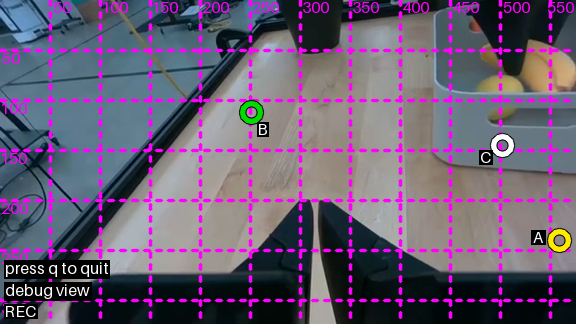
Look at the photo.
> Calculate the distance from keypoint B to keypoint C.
That's roughly 0.302 m.
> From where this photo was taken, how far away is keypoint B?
Around 0.422 m.
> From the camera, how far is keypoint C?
Around 0.235 m.
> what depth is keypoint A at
Its depth is about 0.205 m.
